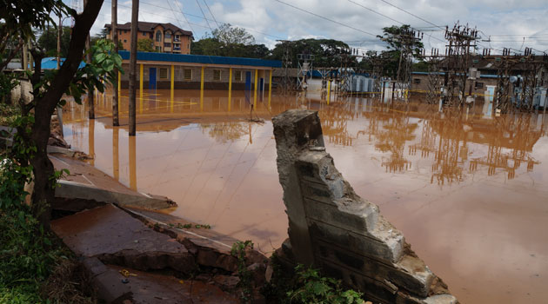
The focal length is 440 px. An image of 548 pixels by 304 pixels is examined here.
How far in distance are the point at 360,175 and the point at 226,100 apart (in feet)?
85.9

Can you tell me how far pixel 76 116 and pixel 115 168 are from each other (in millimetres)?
11575

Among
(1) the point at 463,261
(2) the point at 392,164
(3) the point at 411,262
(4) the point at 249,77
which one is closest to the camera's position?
(3) the point at 411,262

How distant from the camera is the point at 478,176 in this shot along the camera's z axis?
1397 cm

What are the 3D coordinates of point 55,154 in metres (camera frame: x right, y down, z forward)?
(-6.16, 0.06, 12.30)

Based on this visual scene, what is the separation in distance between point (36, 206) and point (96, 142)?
1164 centimetres

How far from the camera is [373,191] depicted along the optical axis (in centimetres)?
1166

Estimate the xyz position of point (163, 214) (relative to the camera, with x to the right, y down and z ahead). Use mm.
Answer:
(-2268, 1272, 8930)

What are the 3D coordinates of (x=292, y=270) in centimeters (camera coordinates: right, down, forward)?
(26, 166, 609)

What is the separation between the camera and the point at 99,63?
491 centimetres

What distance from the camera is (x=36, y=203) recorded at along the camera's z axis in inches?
205

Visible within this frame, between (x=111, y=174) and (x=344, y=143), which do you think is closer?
(x=111, y=174)

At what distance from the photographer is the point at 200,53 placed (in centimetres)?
7644

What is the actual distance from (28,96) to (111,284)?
52.7 ft

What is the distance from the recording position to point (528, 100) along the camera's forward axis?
38844 mm

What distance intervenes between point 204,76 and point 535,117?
105ft

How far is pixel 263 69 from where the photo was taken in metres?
50.0

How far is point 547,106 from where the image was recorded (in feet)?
137

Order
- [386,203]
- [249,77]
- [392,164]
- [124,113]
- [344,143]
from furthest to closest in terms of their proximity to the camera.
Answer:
1. [249,77]
2. [124,113]
3. [344,143]
4. [392,164]
5. [386,203]

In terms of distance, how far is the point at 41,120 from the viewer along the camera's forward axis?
16.6ft

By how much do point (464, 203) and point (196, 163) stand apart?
7.78m

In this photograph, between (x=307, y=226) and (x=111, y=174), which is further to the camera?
(x=111, y=174)

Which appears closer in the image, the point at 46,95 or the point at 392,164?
the point at 46,95
